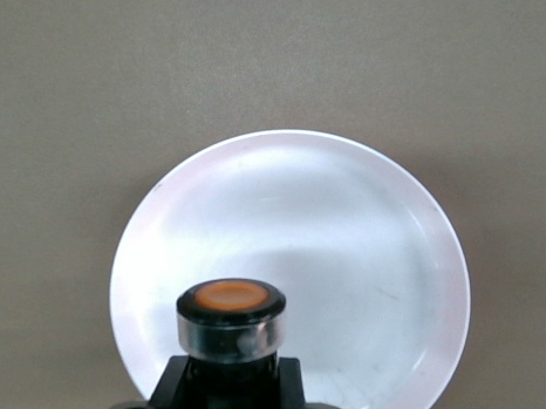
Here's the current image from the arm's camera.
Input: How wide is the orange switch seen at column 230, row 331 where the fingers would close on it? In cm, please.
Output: Somewhere near 3.1 centimeters.
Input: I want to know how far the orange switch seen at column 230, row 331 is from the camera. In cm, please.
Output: It's roughly 13.1 centimeters from the lens.
